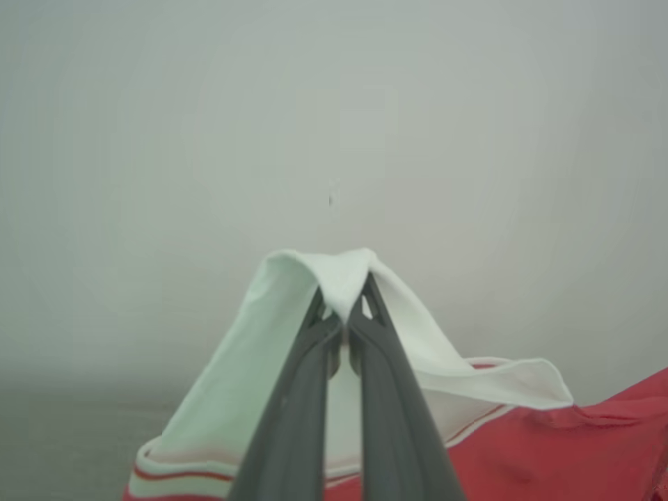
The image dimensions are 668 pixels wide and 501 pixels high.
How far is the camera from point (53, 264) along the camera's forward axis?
1.242ft

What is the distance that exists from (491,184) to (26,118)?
0.557 meters

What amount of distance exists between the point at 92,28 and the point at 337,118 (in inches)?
9.96

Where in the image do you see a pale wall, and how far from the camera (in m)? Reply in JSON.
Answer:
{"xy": [340, 139], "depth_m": 0.409}

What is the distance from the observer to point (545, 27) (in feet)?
1.354

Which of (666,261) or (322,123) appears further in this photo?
(666,261)

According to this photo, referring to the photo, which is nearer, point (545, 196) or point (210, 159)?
point (210, 159)

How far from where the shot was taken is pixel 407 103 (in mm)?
412

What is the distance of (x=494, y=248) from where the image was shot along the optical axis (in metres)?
0.531

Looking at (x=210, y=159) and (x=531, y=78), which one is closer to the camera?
(x=210, y=159)

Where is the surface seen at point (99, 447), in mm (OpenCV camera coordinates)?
(-233, 195, 317)

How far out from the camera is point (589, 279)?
0.612 meters

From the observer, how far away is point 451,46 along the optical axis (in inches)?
15.65

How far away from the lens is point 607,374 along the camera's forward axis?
2.483 ft

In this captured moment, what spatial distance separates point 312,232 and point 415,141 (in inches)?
6.95

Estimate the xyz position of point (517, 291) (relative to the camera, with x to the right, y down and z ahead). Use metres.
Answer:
(0.326, 0.073, 0.581)

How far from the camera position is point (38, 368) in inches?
16.42

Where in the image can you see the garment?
[340, 275]

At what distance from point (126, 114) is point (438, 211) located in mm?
397
